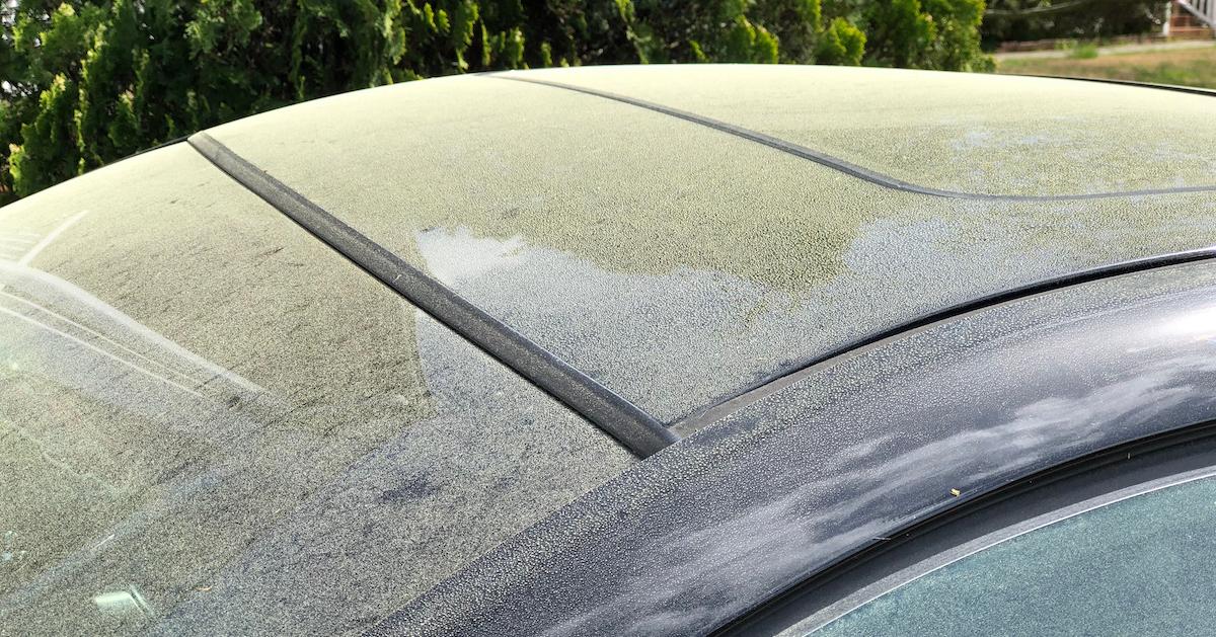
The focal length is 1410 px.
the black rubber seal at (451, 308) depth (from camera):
1.91 m
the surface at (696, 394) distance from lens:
1.70 m
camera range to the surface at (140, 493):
1.70 m
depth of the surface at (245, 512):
1.65 m
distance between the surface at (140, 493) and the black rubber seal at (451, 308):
0.47 m
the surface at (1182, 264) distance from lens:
1.82 m
